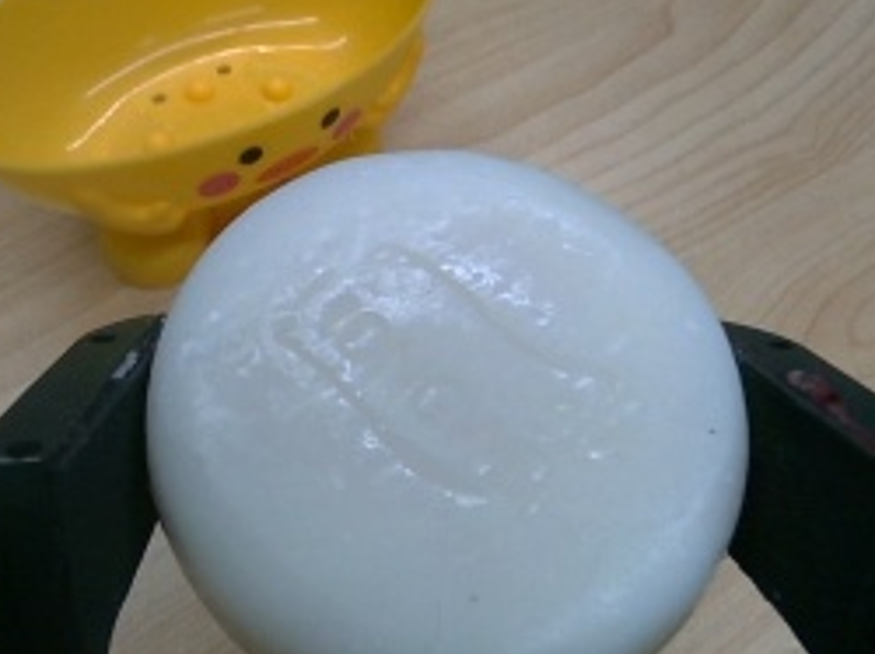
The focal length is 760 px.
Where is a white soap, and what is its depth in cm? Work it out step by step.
Location: (449, 407)
Endpoints: (152, 438), (743, 438)
Size in the image = 743 - 152 = 591 px
Physical size ≈ 6.0 cm
Depth = focal length · physical size / size in the image = 760 · 6.0 / 591 = 7.7 cm
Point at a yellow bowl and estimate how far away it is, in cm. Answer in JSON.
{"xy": [187, 68], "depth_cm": 21.5}
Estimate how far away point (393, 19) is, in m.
0.205
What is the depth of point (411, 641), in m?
0.067
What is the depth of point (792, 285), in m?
0.215
